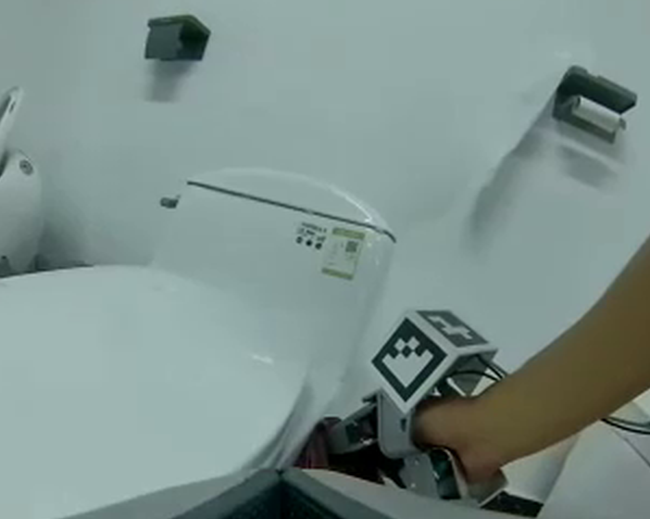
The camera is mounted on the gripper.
depth from camera for point (294, 211)
Round it.
~20 inches.
Please give distance of point (529, 48) from point (109, 222). Round it.
~53 inches.
I want the one farther from the camera, point (109, 222) or point (275, 209).
Point (109, 222).
